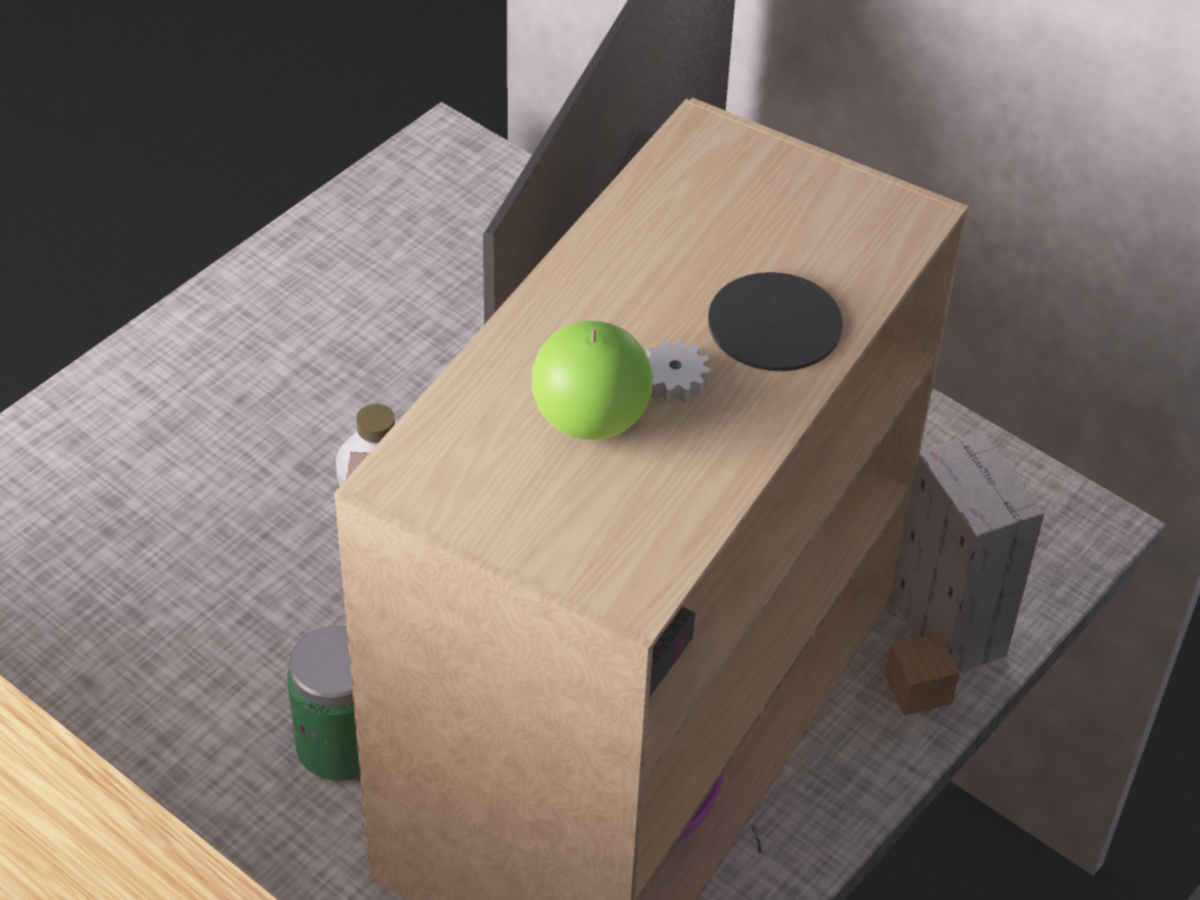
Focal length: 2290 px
**Compute the depth of the gear at pixel 678,371 in camera coordinates.**
1.44 meters.

**Distance of the block at pixel 921,674 relative to the jar at pixel 324,704?**
0.47 meters.

**Find the distance between the coaster at pixel 775,321 and the camera.**
1.48 meters.

**What distance separates the point at 934,438 from the camera?**
2.01 meters.

**How much distance separates the camera from the jar at pixel 324,704?**
1.68 meters.

